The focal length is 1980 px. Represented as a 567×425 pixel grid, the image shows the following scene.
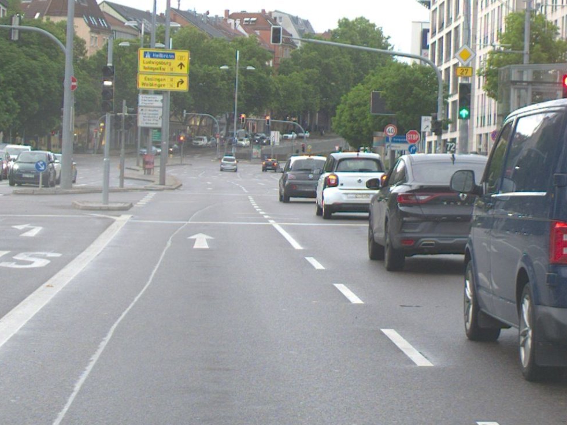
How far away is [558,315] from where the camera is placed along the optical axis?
12.7 m

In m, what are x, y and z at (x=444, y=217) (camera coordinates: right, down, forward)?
(2.04, 0.06, 25.20)

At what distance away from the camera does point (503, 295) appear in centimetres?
1564

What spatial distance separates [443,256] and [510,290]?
10.8 m

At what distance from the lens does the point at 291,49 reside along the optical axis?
252 feet

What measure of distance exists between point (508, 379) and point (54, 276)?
11.6m

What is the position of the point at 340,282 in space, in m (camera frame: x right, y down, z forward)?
(0.72, 0.88, 24.91)

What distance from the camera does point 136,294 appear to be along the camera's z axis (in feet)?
72.5

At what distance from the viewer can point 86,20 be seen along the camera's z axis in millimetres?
71693

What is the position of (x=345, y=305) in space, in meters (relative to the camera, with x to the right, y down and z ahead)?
(0.66, 0.97, 20.86)

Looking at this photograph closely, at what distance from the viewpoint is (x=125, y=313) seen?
1949 centimetres

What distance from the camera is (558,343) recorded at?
12.9 m

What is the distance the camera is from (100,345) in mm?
16213

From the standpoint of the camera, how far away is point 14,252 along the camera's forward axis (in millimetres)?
30663
